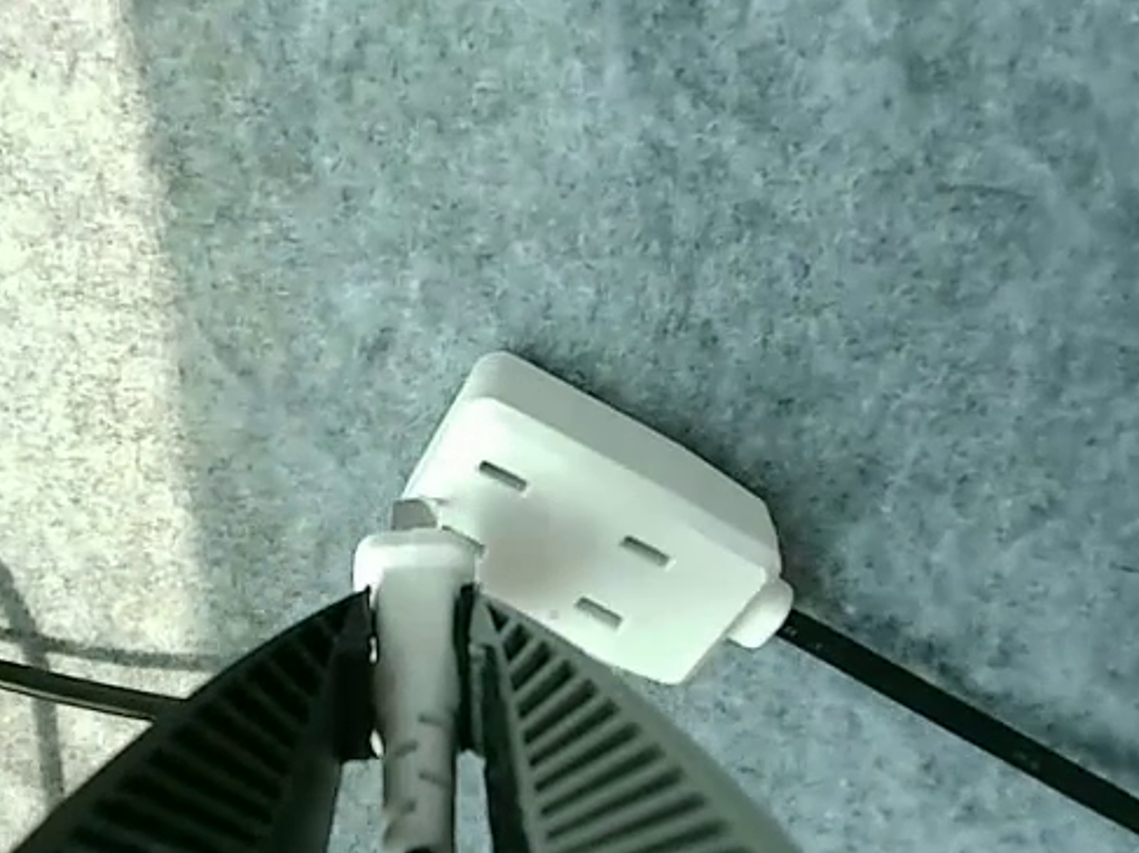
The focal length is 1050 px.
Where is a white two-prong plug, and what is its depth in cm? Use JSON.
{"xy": [415, 583], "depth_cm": 13.3}
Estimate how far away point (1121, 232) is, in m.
0.137
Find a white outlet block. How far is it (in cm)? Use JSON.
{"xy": [618, 526], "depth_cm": 14.2}
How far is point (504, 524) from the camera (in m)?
0.145
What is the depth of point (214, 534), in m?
0.179
